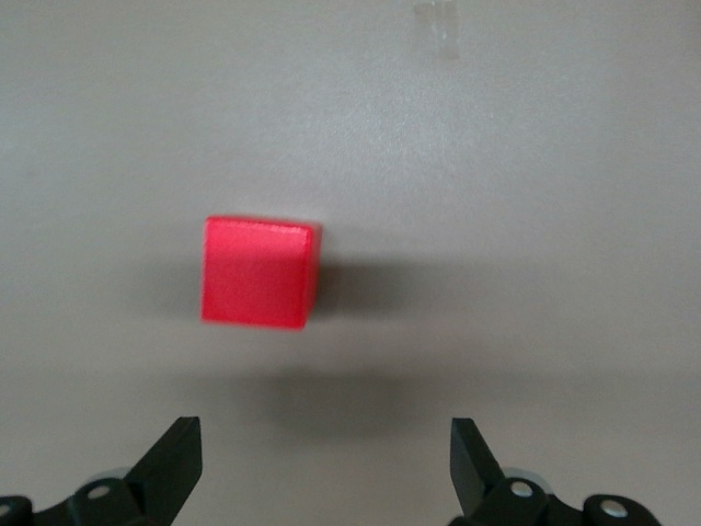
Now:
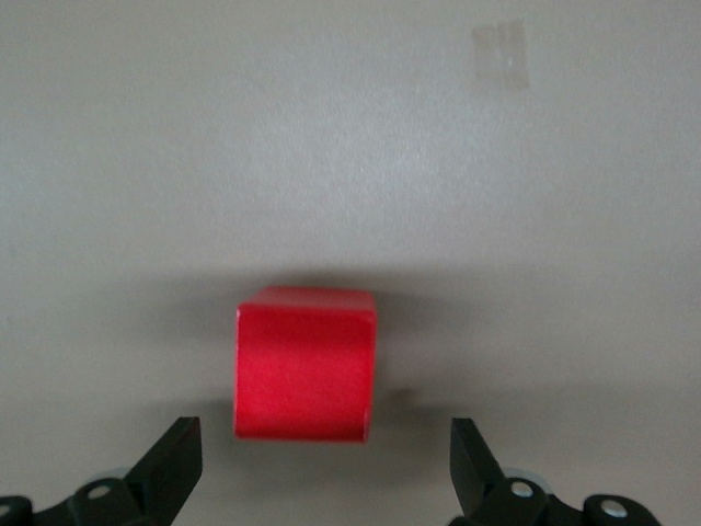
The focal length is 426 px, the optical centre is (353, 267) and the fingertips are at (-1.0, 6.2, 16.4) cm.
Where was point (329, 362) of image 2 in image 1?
[275, 263]
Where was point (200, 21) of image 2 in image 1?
out of view
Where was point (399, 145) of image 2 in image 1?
[349, 101]
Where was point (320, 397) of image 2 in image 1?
[267, 292]
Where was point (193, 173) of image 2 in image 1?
[179, 117]
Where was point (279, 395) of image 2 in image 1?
[236, 288]
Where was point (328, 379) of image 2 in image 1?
[273, 277]
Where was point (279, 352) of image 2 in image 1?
[236, 254]
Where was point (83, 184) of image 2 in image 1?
[88, 123]
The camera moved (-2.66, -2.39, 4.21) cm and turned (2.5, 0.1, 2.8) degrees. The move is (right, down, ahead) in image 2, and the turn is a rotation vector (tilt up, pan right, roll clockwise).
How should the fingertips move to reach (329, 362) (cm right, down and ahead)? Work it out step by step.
Match in image 1: (275, 263)
Lens distortion: small
Without the rotation = (275, 263) rotated by (-2.5, -0.1, -2.8) degrees = (275, 285)
Disparity in y = 285 - 362 = -77 px
Pixels from centre = 285 - 267 = 18 px
Depth = (focal length × move down - pixels from centre × move ahead) / disparity = (426 × (-2.39) - 18 × 4.21) / (-77) = (-1018.14 - 75.78) / (-77) = -1093.92 / (-77) = 14.2 cm
Right of the camera = (x - centre x) × depth / focal length = (329 - 353) × 14.2 / 426 = -0.8 cm
Down from the camera = (y - centre y) × depth / focal length = (362 - 267) × 14.2 / 426 = 3.2 cm
From the fingertips = (right, down, depth) - fingertips = (-0.8, 3.2, 14.2) - (-1.0, 6.2, 16.4) = (0.2, -3.0, -2.2) cm
If I closed now, would that point be between the fingertips? no
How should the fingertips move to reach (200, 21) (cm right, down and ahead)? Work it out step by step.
Match in image 1: out of view, so can't triangulate
Depth by eye ≈ 17.8 cm
Right of the camera ≈ -6.5 cm
Down from the camera ≈ -10.4 cm
From the fingertips = (right, down, depth) - fingertips = (-6.5, -10.4, 17.8) - (-1.0, 6.2, 16.4) = (-5.5, -16.6, 1.4) cm
If I closed now, would that point be between the fingertips? no
